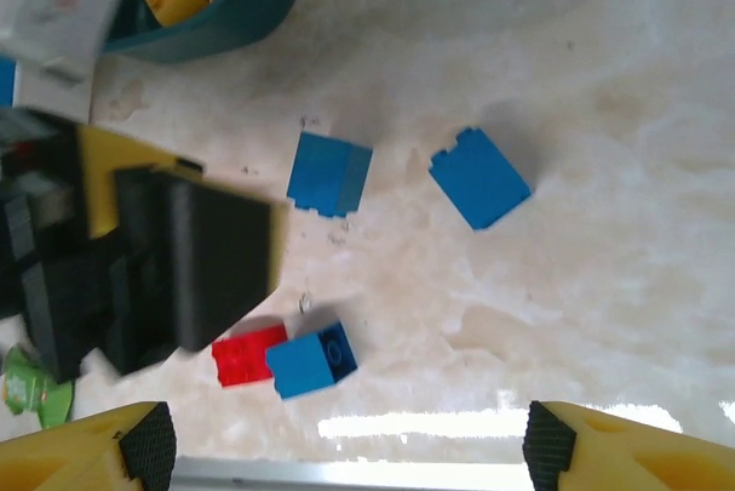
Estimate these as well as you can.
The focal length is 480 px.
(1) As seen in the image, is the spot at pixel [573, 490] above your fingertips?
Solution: No.
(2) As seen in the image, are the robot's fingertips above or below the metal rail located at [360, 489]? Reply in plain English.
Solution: The robot's fingertips appear above the metal rail located at [360, 489] in the image.
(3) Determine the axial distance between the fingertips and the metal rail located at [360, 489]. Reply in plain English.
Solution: The fingertips would draw even with the metal rail located at [360, 489] after a forward move of 134 mm.
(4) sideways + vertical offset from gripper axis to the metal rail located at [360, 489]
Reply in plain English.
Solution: To line the gripper up with the metal rail located at [360, 489] in its own frame, it should move 8 mm right and 197 mm down.
